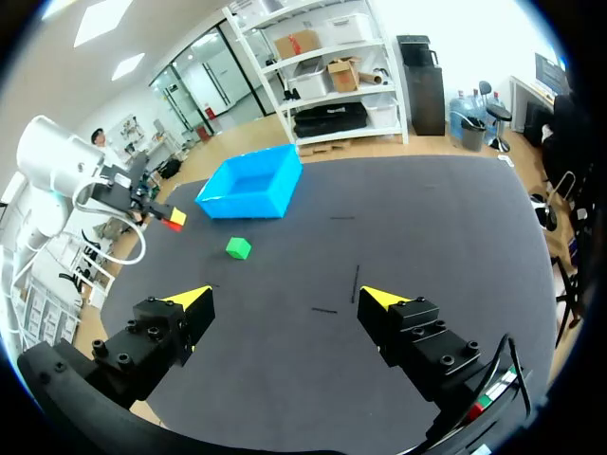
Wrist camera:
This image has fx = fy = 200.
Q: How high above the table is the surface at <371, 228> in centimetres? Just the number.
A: 0.0
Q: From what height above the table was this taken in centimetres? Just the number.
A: 26.6
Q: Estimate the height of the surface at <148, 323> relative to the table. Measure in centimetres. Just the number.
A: 22.2
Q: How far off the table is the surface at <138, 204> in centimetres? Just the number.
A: 19.3
